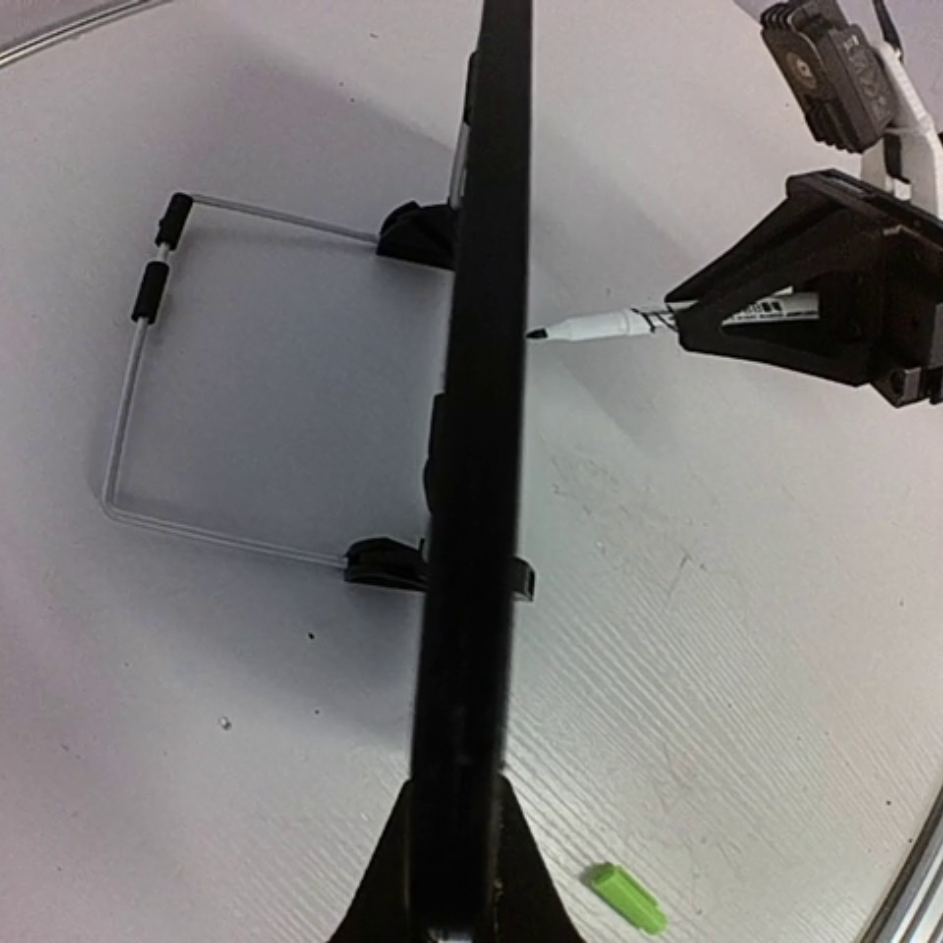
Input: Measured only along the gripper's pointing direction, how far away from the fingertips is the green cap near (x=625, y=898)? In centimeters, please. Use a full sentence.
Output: Along where the gripper points, the separation between its tips and the green cap near (x=625, y=898) is 7.0 cm.
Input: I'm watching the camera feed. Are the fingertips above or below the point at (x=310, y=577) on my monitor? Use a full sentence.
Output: The fingertips appear below the point at (x=310, y=577) in the frame.
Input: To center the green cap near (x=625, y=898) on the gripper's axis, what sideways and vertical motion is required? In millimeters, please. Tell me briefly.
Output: Go 68 mm to the right and 180 mm down.
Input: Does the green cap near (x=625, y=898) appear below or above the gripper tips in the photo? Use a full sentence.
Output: In the photo, the green cap near (x=625, y=898) is below the gripper tips.
